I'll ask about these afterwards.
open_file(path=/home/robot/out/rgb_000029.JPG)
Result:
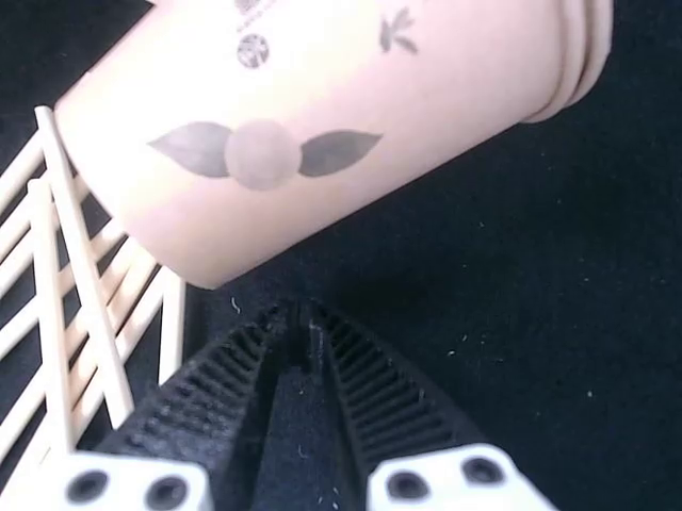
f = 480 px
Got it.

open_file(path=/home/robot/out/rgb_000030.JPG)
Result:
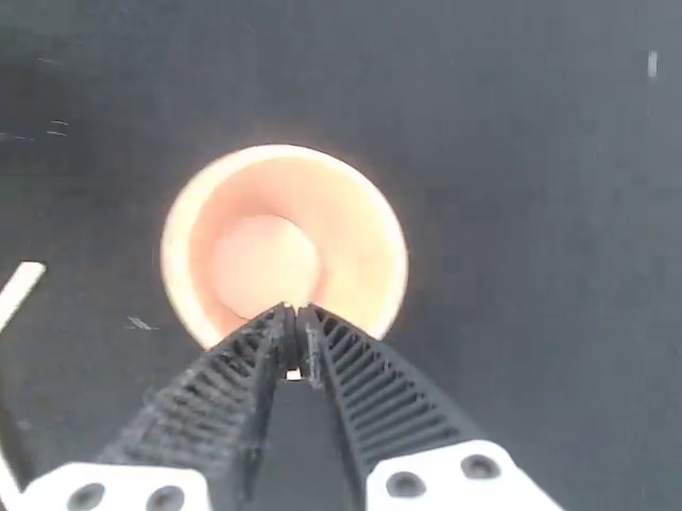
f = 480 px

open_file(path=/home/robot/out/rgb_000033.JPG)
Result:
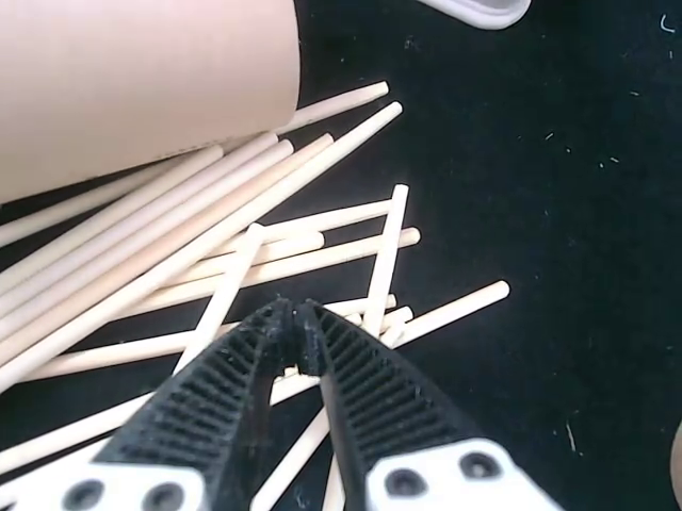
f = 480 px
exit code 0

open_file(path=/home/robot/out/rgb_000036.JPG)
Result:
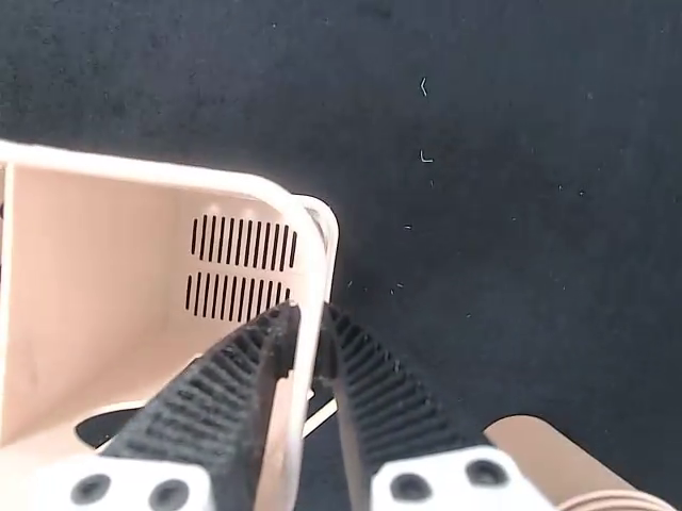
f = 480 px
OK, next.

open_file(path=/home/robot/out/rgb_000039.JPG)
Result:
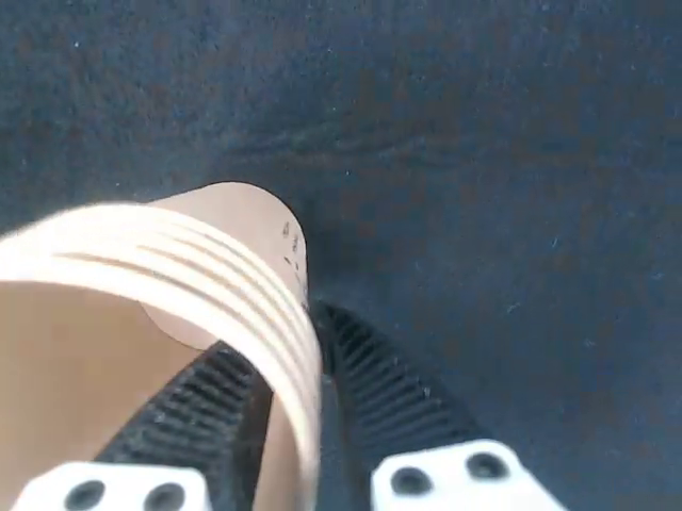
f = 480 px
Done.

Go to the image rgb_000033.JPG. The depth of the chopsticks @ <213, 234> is 150 millimetres.
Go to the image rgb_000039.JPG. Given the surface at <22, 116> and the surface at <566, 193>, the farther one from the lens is the surface at <566, 193>.
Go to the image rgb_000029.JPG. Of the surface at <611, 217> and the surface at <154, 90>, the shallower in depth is the surface at <154, 90>.
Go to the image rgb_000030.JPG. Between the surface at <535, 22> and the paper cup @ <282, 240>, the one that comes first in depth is the paper cup @ <282, 240>.
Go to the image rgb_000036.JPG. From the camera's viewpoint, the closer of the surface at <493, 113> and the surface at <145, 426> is the surface at <145, 426>.
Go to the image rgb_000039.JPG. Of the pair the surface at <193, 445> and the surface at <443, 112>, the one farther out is the surface at <443, 112>.
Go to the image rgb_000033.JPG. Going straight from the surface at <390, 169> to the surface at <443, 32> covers 58 millimetres.
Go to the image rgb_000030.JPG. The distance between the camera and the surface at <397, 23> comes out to 282 millimetres.
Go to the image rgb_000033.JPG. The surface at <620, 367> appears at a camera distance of 167 millimetres.
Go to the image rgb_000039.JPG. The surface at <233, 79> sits 164 millimetres from the camera.
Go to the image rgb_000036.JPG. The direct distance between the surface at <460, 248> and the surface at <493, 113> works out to 72 millimetres.
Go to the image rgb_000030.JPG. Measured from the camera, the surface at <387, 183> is 272 millimetres away.
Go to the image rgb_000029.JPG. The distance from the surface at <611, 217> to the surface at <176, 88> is 116 millimetres.
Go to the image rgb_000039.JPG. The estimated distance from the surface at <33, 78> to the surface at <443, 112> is 139 millimetres.
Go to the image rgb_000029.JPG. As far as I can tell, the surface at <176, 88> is 86 millimetres from the camera.
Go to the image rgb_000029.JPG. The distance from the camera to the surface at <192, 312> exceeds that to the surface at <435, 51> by 56 millimetres.
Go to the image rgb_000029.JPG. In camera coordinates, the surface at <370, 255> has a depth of 138 millimetres.
